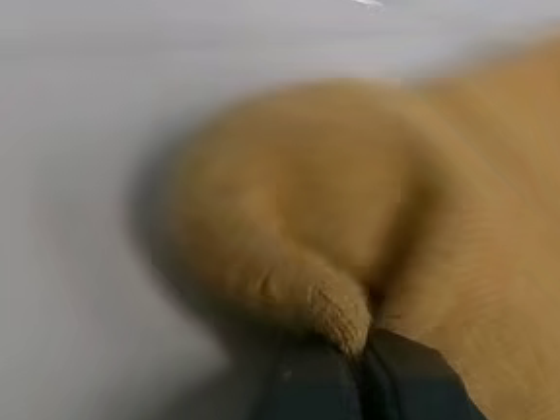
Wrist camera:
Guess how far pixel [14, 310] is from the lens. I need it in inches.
around 3.7 inches
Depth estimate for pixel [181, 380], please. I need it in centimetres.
around 9.5 centimetres
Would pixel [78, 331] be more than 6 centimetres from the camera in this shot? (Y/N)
Y
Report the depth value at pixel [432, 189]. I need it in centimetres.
around 11.1 centimetres
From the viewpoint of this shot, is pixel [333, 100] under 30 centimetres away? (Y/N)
Y
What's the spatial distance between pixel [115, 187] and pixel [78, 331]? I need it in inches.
around 1.0 inches
